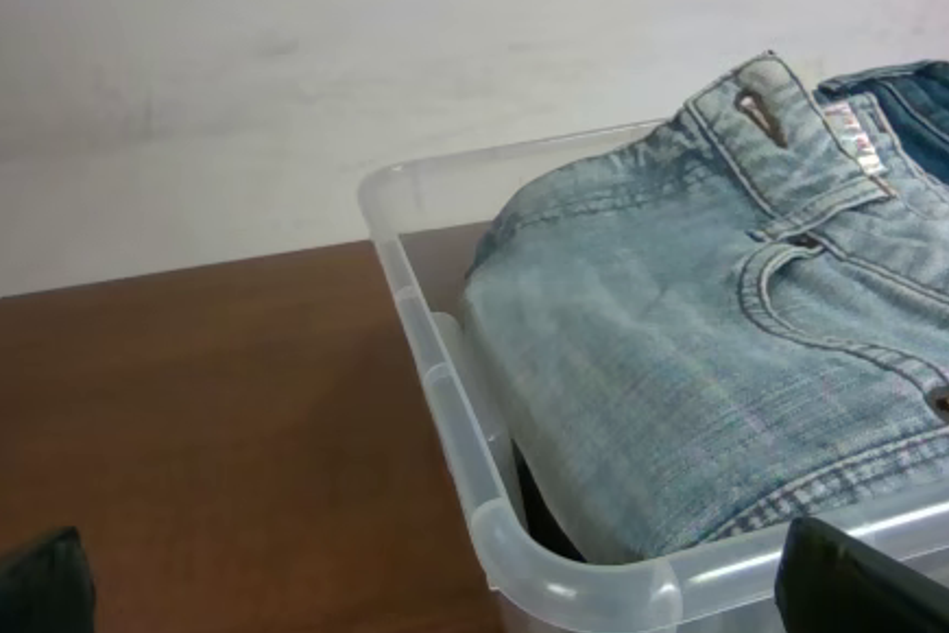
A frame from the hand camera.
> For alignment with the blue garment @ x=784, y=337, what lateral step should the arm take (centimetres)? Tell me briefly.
About 9.9 cm right.
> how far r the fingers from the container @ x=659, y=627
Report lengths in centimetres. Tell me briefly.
I'd put it at 7.0 cm.
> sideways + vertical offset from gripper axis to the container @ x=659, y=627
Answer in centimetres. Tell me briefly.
It's 4.5 cm right and 4.6 cm down.
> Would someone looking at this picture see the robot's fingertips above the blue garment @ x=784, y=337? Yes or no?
No.
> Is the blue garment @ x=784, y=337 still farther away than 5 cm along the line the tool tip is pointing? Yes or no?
Yes.
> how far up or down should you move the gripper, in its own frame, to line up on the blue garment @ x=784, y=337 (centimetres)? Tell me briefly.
You'd move 2.4 cm down.
